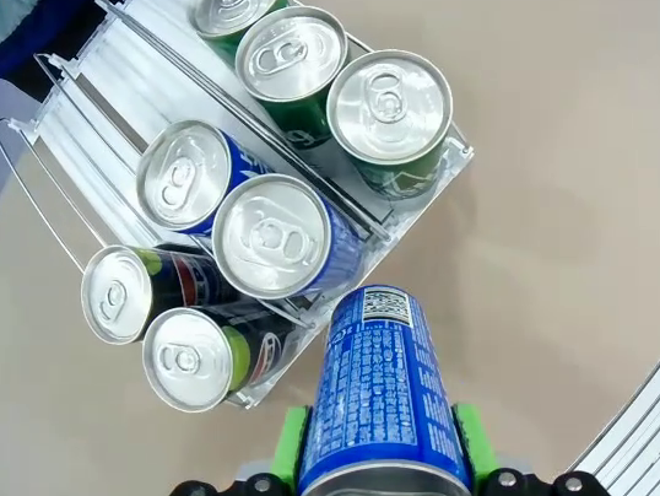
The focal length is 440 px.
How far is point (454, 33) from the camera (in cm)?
30.6
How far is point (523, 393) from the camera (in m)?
0.314
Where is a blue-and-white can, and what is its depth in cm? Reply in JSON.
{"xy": [193, 163], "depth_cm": 18.0}
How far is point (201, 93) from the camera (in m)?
0.319
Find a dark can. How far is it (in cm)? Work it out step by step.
Position in the image: (204, 352)
Opposite edges: (213, 306), (224, 399)
Size in the image = sqrt((224 - 213)^2 + (399 - 306)^2) = 94 px
True size ≈ 4.5 cm
Distance from the camera = focal length * true size / size in the image = 440 * 4.5 / 94 = 21.1 cm
